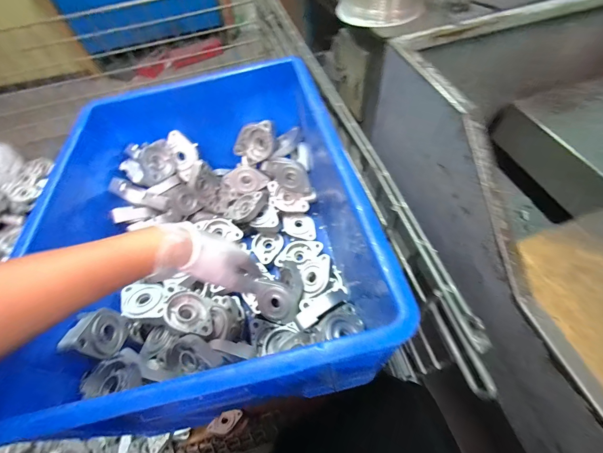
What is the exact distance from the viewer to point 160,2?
2.523 feet

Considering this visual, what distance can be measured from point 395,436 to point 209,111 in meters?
0.726

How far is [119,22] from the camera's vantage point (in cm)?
78.0

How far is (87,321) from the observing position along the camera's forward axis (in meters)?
0.363

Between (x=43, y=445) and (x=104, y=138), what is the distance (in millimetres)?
827

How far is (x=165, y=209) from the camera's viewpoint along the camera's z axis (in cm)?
51.8

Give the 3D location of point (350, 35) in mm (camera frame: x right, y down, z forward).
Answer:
(204, -797, 1173)

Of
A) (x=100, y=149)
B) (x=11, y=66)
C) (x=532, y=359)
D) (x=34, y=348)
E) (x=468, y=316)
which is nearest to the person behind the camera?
(x=468, y=316)

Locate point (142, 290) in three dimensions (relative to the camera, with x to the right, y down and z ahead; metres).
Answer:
(-0.262, 0.106, 0.463)

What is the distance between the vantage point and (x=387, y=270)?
0.860ft

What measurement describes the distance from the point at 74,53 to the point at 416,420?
50.18 inches

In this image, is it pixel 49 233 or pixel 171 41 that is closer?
pixel 49 233

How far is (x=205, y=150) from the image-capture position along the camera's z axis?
0.686 meters

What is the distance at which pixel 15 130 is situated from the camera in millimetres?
905

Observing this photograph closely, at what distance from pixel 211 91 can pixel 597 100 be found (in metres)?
0.696

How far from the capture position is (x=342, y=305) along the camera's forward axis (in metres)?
0.430

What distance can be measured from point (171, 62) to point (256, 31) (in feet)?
0.966

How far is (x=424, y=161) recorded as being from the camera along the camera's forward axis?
35.0cm

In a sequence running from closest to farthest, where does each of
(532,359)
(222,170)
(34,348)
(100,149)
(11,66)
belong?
(532,359), (34,348), (100,149), (222,170), (11,66)

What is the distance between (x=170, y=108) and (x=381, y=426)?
0.731 m

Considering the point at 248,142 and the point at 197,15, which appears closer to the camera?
the point at 248,142

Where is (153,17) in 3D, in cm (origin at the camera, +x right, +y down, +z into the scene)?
(-41.9, -59.2, 79.5)

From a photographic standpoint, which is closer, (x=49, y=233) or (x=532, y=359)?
(x=532, y=359)
